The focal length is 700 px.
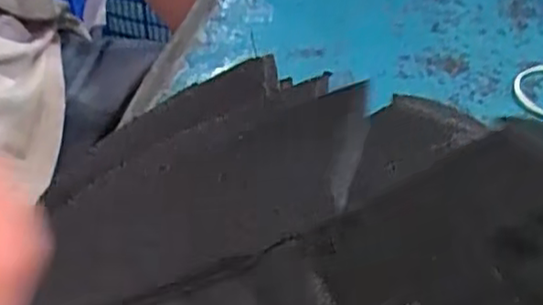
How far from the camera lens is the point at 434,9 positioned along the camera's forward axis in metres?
0.43

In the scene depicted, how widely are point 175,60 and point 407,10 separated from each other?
0.16m

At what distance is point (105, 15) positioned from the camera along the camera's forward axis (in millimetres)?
1338

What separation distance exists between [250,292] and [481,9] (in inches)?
12.73

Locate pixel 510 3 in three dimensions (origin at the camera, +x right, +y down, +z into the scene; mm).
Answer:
(149, -93, 434)

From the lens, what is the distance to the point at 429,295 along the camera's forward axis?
0.14 metres

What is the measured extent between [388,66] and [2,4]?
31.4 centimetres

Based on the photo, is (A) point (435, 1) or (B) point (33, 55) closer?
(A) point (435, 1)

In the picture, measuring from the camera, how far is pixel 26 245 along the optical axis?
0.467ft

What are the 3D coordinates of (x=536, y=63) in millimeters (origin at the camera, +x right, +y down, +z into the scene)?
(149, -50, 388)

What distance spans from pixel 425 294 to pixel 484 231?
2.1 centimetres

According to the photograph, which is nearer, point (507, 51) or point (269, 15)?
point (507, 51)

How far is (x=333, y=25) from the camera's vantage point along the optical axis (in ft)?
1.33

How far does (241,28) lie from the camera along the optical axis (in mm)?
398

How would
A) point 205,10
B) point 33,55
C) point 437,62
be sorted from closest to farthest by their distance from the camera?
point 437,62 < point 205,10 < point 33,55

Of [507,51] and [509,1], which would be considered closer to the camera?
[507,51]

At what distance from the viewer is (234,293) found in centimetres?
15.9

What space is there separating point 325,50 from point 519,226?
254mm

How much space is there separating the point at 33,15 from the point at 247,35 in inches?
9.23

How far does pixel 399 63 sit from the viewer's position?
0.38m

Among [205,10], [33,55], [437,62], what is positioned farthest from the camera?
[33,55]

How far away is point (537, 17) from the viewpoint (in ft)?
1.39

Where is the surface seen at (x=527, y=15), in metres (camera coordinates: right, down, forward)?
(0.156, -0.083, 0.423)
